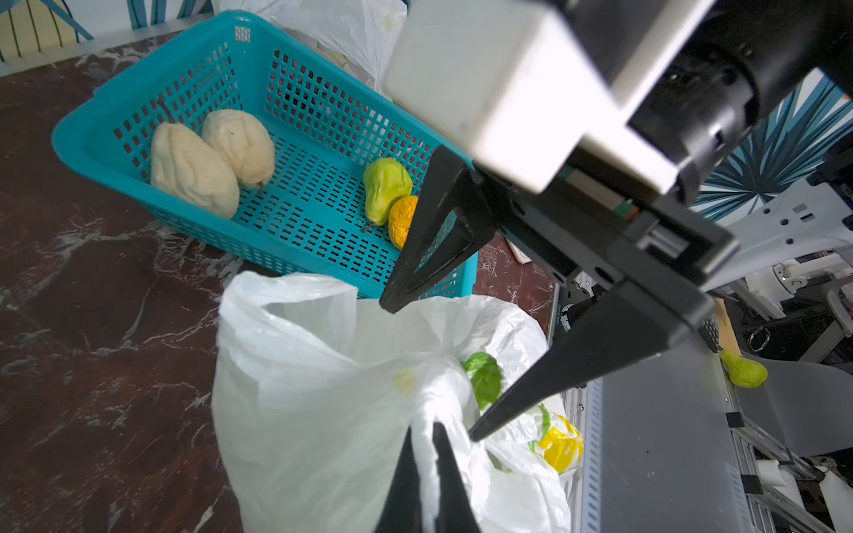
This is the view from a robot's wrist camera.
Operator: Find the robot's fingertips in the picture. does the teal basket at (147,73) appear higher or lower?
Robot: higher
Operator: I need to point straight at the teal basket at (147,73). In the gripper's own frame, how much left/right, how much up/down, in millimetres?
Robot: left by 239 millimetres / up by 110 millimetres
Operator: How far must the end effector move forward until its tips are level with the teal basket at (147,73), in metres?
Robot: 0.236 metres
